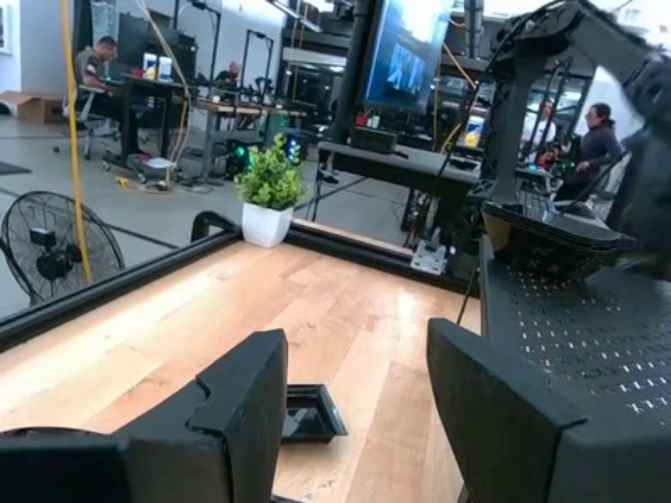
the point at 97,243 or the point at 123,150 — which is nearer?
the point at 97,243

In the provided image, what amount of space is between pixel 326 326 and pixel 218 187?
462.4 cm

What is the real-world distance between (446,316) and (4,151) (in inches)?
202.72

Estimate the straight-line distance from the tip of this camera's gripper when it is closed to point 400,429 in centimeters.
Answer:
31.4

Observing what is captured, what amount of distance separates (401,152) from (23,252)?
1.56m

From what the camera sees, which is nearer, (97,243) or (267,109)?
(97,243)

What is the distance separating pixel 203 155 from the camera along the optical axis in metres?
4.86

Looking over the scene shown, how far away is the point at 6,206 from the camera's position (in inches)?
121.11

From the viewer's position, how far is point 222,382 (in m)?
0.07

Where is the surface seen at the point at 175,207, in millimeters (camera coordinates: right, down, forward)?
(-1405, -385, 3897)

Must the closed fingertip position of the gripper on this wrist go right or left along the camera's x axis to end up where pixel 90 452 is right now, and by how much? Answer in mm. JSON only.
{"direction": "left", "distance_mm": 23}

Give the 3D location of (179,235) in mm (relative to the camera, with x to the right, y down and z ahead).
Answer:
(-1132, -116, 3224)

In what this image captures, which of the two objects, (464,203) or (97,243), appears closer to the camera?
(464,203)

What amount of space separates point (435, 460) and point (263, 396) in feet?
1.09

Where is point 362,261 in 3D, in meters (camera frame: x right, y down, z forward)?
(0.046, 0.018, 0.792)

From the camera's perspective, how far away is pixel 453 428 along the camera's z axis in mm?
91

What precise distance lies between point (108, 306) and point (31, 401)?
0.16 metres

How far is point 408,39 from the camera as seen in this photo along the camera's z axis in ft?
4.15

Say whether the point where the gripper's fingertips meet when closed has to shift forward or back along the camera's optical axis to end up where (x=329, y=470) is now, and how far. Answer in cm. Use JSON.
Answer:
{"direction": "forward", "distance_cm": 21.8}

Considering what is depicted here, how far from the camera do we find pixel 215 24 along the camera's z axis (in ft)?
14.80

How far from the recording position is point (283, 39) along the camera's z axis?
4.70 meters

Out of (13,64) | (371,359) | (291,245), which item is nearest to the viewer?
(371,359)

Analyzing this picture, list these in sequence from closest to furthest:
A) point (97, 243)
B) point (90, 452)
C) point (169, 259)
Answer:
point (90, 452) → point (169, 259) → point (97, 243)

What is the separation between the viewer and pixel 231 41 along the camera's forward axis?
4.63 m

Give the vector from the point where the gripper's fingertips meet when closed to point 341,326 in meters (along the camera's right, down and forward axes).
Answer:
(0.003, 0.071, 0.444)

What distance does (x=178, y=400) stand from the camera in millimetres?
67

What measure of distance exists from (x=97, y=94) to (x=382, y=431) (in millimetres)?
4963
